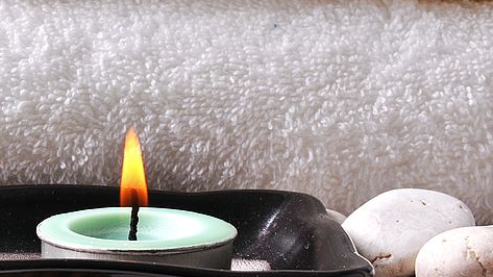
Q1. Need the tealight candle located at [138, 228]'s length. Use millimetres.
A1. 37

